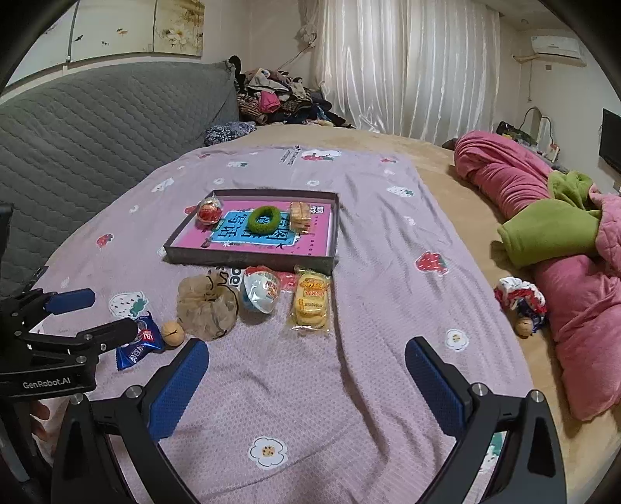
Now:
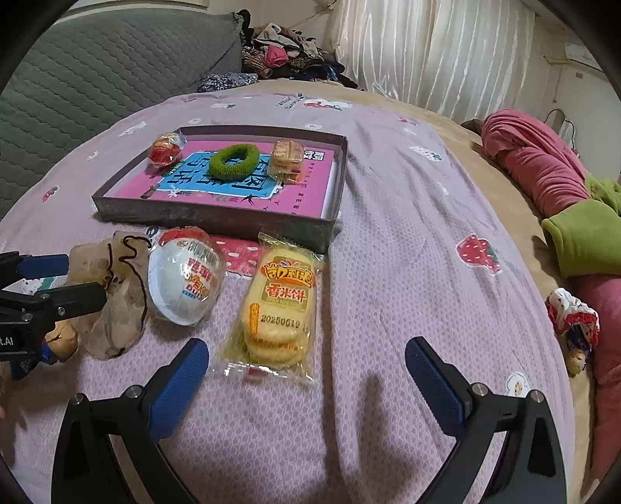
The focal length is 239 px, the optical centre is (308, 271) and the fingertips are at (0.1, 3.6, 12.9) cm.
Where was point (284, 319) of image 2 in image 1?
[314, 304]
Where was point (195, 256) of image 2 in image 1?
[268, 279]
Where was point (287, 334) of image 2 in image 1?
[317, 310]
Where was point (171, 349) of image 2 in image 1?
[256, 328]
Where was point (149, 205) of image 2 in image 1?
[212, 252]
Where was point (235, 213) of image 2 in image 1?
[274, 256]
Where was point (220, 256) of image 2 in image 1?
[278, 279]
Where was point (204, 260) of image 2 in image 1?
[273, 281]
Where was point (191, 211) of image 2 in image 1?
[244, 256]
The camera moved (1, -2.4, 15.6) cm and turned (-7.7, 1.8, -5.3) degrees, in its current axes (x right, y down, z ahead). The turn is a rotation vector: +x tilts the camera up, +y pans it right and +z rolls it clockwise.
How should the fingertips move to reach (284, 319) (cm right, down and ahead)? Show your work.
Same point in image 1: (314, 304)
Lens distortion: small
Without the rotation = (314, 304) rotated by (7.7, -1.8, 5.3) degrees = (305, 272)
Parallax in y = 272 − 319 = -47 px
Pixels from centre = 272 − 271 = 1 px
Depth = (focal length × move down − pixels from centre × move ahead) / parallax = (239 × (-2.4) − 1 × 15.6) / (-47) = (-573.6 − 15.6) / (-47) = -589.2 / (-47) = 12.5 cm
Right of the camera = (x − centre x) × depth / focal length = (284 − 308) × 12.5 / 239 = -1.3 cm
Down from the camera = (y − centre y) × depth / focal length = (319 − 271) × 12.5 / 239 = 2.5 cm
Offset = (right, down, depth) − fingertips = (-1.3, 2.5, 12.5) − (0.1, 3.6, 12.9) = (-1.4, -1.1, -0.4) cm
If I closed now, would that point be between the fingertips? maybe
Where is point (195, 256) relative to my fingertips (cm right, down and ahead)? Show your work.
Same point in image 1: (268, 279)
Lens distortion: too large to triangulate
Depth ≈ 12.6 cm
Right of the camera ≈ -6.5 cm
Down from the camera ≈ -0.9 cm
Offset = (right, down, depth) − fingertips = (-6.5, -0.9, 12.6) − (0.1, 3.6, 12.9) = (-6.6, -4.5, -0.3) cm
If I closed now, would that point be between the fingertips? no
